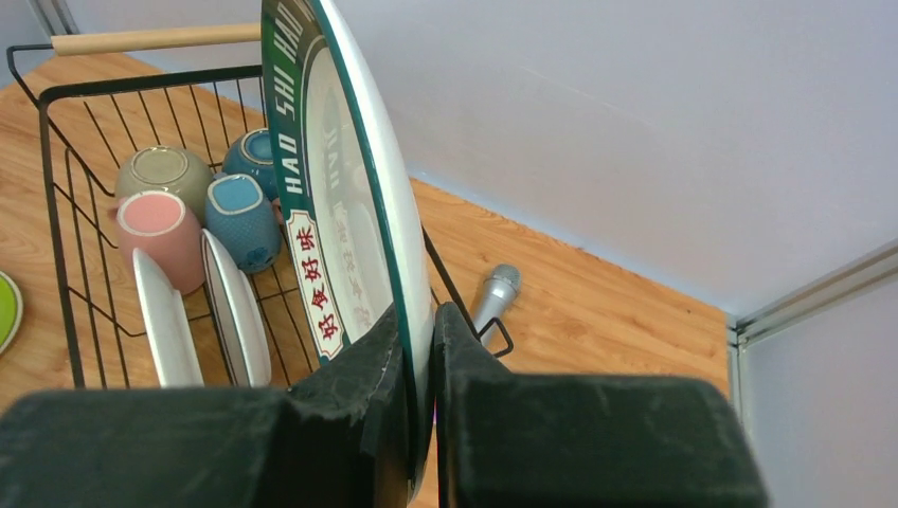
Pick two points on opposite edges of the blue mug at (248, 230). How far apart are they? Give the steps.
Actual size ≈ 11.5 cm
Edges: (216, 180), (270, 265)
Size in the image = √((270 − 216)² + (265 − 180)²) = 101 px
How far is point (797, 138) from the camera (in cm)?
49.9
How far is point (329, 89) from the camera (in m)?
0.192
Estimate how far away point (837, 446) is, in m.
0.546
